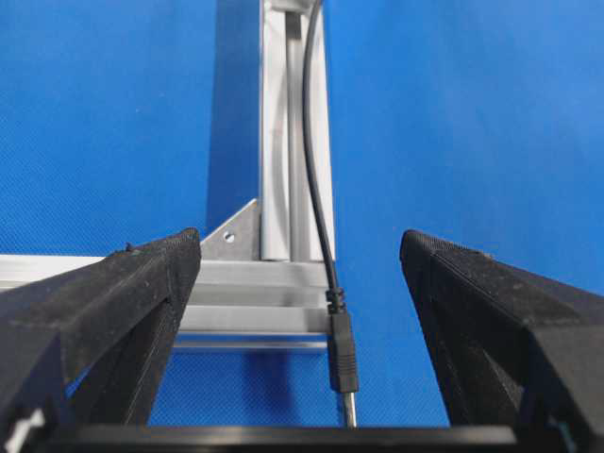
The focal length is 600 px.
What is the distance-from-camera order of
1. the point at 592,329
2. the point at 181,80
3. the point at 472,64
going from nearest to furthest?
1. the point at 592,329
2. the point at 181,80
3. the point at 472,64

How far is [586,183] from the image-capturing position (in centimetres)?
30.9

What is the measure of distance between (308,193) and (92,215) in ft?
0.317

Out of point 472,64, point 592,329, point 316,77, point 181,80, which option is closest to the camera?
point 592,329

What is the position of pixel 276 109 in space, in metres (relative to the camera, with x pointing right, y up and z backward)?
(-0.006, 0.051, -0.269)

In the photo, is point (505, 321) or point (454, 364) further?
point (454, 364)

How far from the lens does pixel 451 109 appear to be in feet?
1.049

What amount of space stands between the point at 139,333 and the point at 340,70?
0.229 meters

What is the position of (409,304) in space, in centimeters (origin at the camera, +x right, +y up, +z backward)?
(5.2, -3.6, -26.6)

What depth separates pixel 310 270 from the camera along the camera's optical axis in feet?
0.782

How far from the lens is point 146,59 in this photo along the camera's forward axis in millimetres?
308

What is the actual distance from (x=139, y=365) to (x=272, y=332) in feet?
0.349

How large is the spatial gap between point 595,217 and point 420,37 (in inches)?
5.35

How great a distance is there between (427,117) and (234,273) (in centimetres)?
14.4

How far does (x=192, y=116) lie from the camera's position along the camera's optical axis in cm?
29.5

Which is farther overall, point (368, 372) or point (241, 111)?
point (241, 111)

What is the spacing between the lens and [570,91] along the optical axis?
0.337m

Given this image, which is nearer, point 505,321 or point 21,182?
point 505,321

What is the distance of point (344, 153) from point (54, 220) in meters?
0.139

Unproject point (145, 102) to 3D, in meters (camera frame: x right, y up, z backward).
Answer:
(-0.072, 0.059, -0.296)

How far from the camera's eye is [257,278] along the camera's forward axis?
234 millimetres

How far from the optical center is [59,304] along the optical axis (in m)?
0.089

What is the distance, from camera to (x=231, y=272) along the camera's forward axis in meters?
0.234
